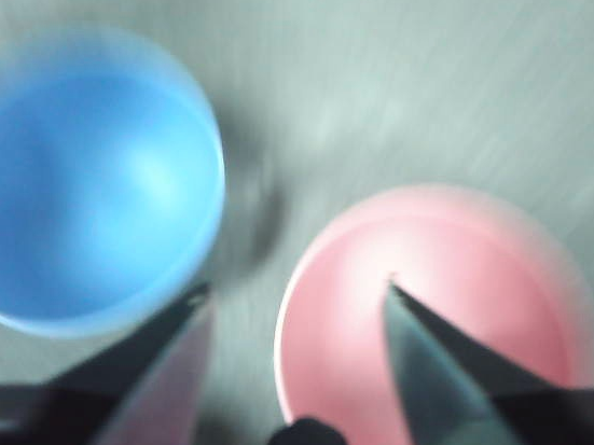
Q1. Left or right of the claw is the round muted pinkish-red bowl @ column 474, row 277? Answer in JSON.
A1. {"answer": "right"}

